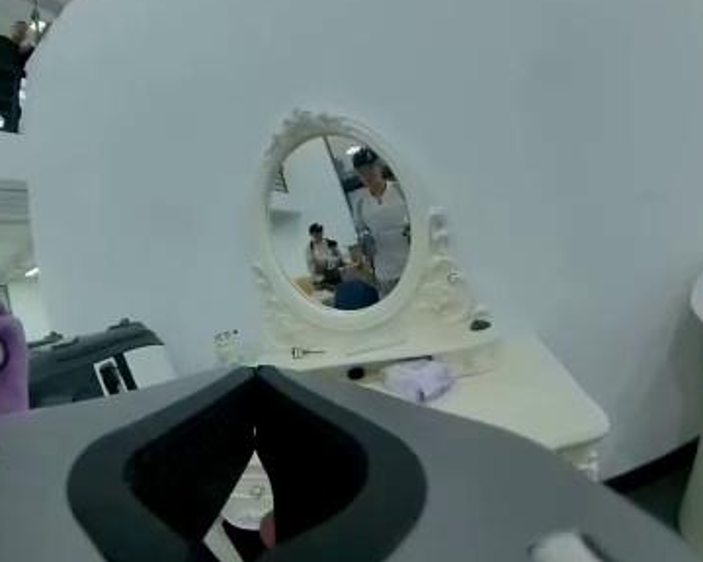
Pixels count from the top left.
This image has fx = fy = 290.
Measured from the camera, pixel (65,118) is 108.4 cm away.
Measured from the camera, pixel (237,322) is 103.3 cm away.
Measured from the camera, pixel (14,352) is 12.4 cm away.
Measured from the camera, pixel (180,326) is 109.6 cm away.
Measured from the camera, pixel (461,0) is 70.8 cm away.
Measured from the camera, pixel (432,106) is 79.3 cm away.
